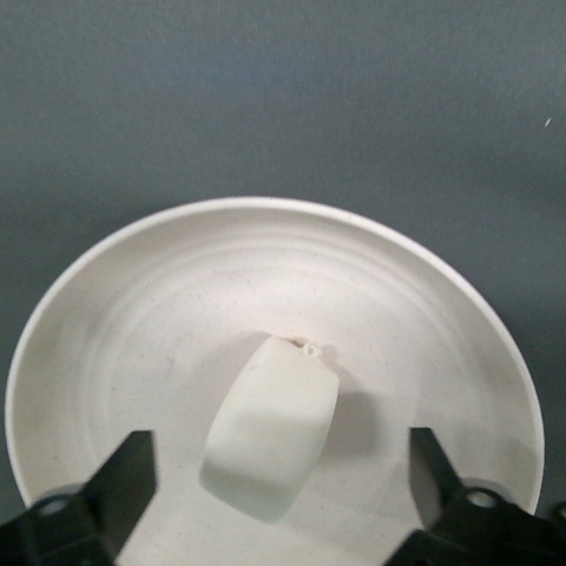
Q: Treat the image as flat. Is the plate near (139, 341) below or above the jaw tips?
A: Above.
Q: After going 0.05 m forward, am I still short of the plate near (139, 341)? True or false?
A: False.
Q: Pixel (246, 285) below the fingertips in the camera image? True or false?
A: False.
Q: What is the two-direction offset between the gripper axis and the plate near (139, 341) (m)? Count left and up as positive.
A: (0.059, 0.039)
